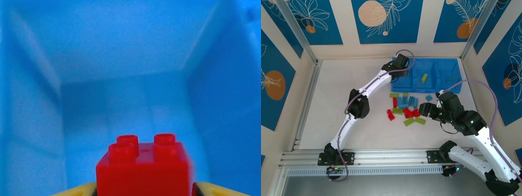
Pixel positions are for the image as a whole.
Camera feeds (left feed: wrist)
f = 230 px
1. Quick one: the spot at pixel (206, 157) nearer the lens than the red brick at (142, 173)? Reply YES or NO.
NO
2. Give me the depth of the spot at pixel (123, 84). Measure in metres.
0.225
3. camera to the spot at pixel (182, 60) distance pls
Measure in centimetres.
20.6
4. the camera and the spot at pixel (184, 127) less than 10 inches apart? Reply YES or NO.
YES
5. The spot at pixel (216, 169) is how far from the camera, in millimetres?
184
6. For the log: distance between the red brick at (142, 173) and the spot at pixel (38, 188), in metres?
0.085
